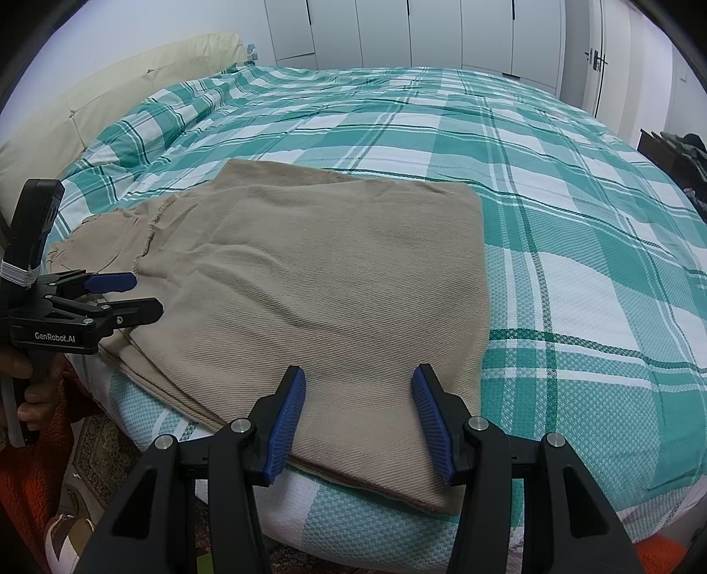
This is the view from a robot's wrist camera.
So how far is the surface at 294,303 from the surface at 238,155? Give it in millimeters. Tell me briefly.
Measured in 3D, the distance from the surface at 294,303 to the surface at 238,155 is 393mm.

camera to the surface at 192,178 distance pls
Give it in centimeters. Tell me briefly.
In camera coordinates, the surface at 192,178 has a depth of 37.0cm.

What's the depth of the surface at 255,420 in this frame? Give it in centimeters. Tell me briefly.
From where the picture was taken, the surface at 255,420 is about 7.8cm away.

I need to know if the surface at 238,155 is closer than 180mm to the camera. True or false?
False

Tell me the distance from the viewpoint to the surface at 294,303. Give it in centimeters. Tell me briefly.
The surface at 294,303 sits 13.8cm from the camera.

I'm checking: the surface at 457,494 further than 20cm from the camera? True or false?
False

